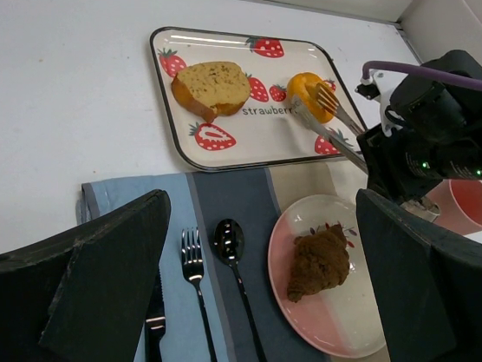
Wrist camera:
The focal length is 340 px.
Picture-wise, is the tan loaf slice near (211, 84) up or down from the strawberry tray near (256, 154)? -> up
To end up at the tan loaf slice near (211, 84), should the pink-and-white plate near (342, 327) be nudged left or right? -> left
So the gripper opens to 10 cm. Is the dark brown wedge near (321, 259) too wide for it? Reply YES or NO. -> NO
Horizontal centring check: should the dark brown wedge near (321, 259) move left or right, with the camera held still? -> left
